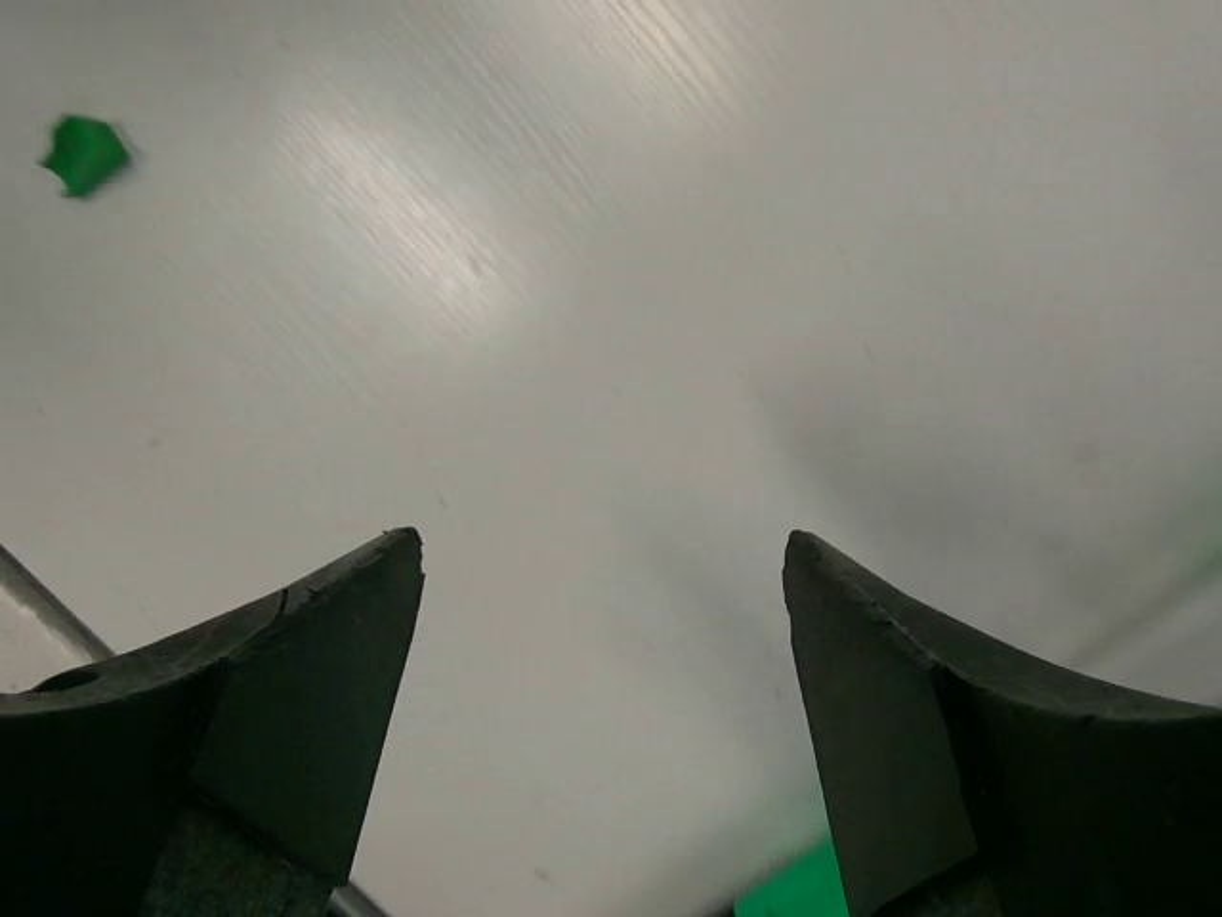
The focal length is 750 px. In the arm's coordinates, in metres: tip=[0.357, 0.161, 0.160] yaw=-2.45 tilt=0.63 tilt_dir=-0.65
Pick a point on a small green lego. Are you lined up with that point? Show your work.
Small green lego: at (86, 153)
Spot straight below the gripper: (678, 403)
Offset right in the picture ~ -0.231 m
Offset up in the picture ~ 0.094 m
Picture right, in the arm's axes = (cos(yaw), sin(yaw)) = (cos(-2.45), sin(-2.45)) = (-0.770, -0.638)
Picture up, in the arm's axes = (-sin(yaw), cos(yaw)) = (0.638, -0.770)
Move = offset right * picture right + offset up * picture up = -0.231 * (-0.770, -0.638) + 0.094 * (0.638, -0.770) = (0.238, 0.075) m
Target = tip + move = (0.357, 0.161) + (0.238, 0.075) = (0.595, 0.236) m
Distance to move = sqrt(0.238**2 + 0.075**2) = 0.250 m
Lined up (within 0.02 m)? 0.250 >= 0.02, so no
